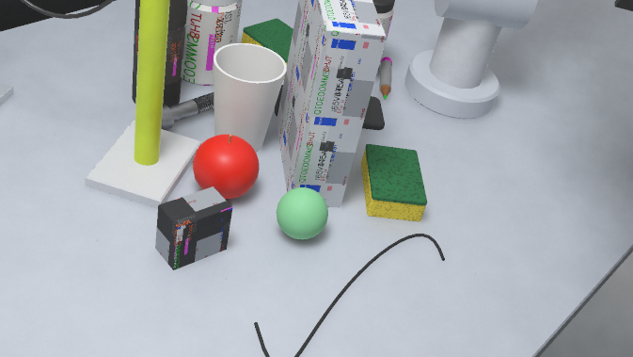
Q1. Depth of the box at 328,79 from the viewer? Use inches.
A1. 31.5 in

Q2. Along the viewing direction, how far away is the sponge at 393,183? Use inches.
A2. 36.2 in

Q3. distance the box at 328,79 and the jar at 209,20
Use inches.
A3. 10.3 in

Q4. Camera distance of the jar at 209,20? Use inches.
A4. 39.1 in

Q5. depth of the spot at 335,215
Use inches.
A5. 35.7 in

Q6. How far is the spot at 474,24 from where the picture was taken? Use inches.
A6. 41.5 in

